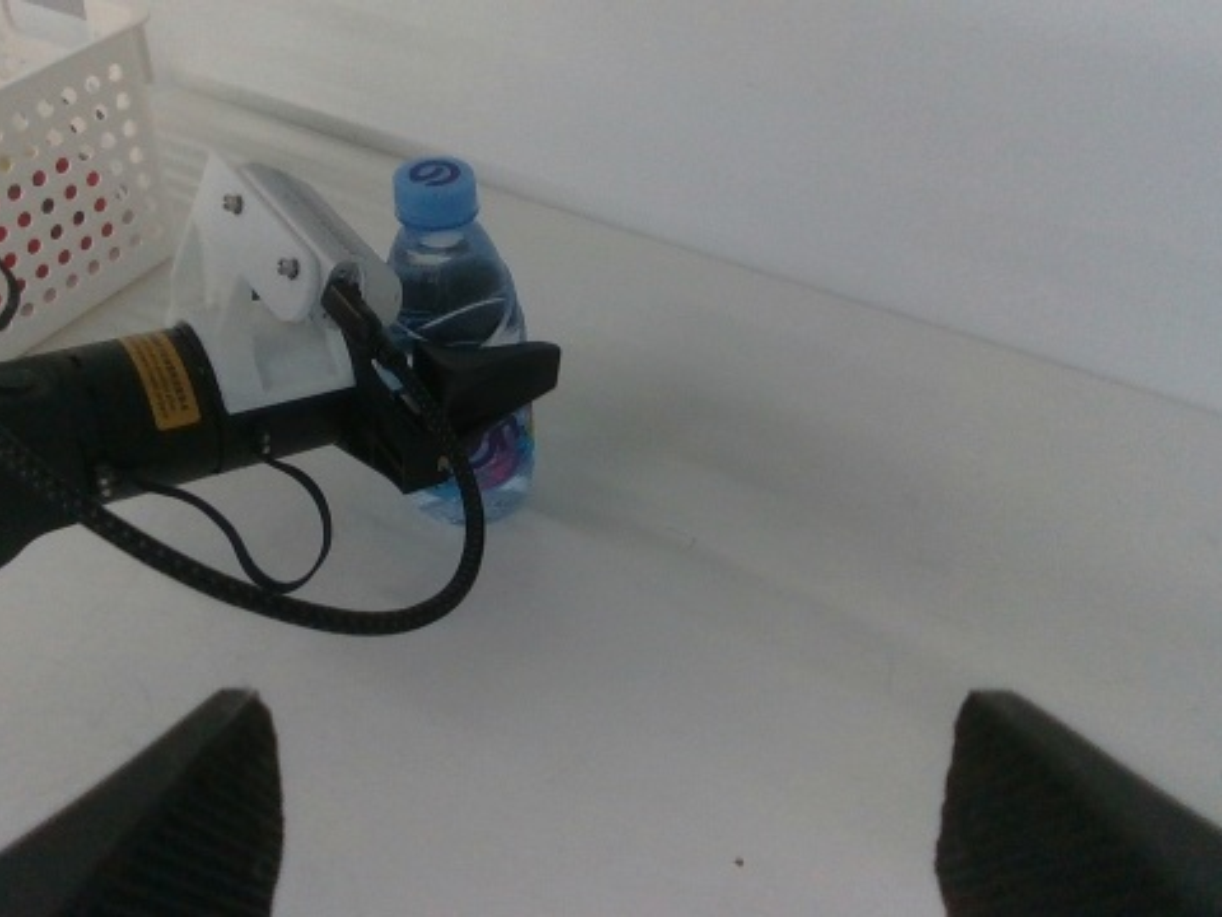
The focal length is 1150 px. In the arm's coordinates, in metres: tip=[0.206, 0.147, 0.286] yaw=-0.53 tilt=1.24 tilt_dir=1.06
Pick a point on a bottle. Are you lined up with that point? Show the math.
Bottle: pixel (462, 309)
Where the gripper would land if lowered vertically: below the picture
Offset right in the picture ≈ -0.049 m
Offset up in the picture ≈ 0.307 m
Picture right, in the arm's axes = (cos(yaw), sin(yaw)) = (cos(-0.53), sin(-0.53)) = (0.863, -0.506)
Picture up, in the arm's axes = (-sin(yaw), cos(yaw)) = (0.506, 0.863)
Move = offset right * picture right + offset up * picture up = -0.049 * (0.863, -0.506) + 0.307 * (0.506, 0.863) = (0.113, 0.290) m
New position = tip + move = (0.206, 0.147) + (0.113, 0.290) = (0.319, 0.437) m
Distance to move = sqrt(0.113^2 + 0.290^2) = 0.311 m
Lined up (within 0.02 m)? 0.311 >= 0.02, so no
